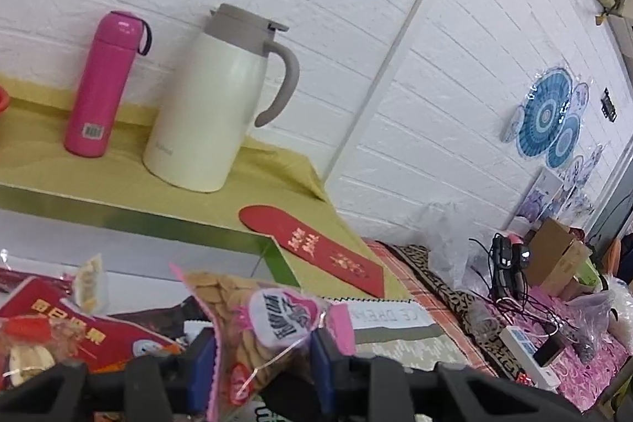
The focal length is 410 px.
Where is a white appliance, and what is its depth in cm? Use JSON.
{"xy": [205, 118], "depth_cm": 52.2}
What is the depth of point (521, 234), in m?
1.381
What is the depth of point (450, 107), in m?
0.853
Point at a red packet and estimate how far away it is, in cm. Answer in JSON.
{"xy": [297, 237], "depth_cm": 57.5}
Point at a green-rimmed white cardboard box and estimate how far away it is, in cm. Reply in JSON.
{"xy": [46, 232], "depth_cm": 29.7}
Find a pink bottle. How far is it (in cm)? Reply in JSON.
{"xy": [113, 51], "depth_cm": 45.0}
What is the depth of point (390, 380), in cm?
8.8
